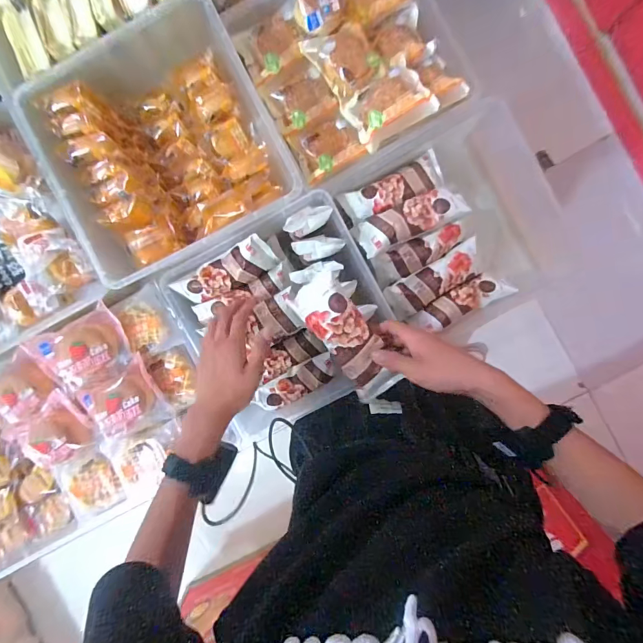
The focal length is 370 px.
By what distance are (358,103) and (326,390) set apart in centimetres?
43.6

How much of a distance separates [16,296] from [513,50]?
1.559 m

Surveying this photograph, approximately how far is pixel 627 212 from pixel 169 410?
147.4cm

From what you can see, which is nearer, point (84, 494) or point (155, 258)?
point (155, 258)

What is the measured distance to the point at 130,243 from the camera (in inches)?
19.85

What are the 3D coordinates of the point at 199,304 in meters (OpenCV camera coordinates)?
(-0.194, -0.029, 0.572)

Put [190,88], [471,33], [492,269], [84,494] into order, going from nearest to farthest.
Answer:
[190,88] → [84,494] → [492,269] → [471,33]

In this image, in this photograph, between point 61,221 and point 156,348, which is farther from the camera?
point 156,348

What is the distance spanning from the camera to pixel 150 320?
1.834 ft

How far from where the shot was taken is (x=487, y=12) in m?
1.188

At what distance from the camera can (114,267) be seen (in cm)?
50.2

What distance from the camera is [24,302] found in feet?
1.675

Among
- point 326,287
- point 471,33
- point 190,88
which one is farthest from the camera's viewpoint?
point 471,33

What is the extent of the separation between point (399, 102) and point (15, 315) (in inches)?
24.47

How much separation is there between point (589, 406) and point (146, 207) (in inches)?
56.29

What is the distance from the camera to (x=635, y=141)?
3.746ft

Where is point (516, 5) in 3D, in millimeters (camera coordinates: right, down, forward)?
(610, -995, 1140)

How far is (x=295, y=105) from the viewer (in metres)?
0.539

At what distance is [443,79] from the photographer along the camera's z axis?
1.763 ft

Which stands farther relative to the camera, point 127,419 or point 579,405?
point 579,405

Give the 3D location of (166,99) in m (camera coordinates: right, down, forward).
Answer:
(-0.231, -0.329, 0.526)

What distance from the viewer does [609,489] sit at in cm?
33.9

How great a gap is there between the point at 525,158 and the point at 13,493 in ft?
5.822
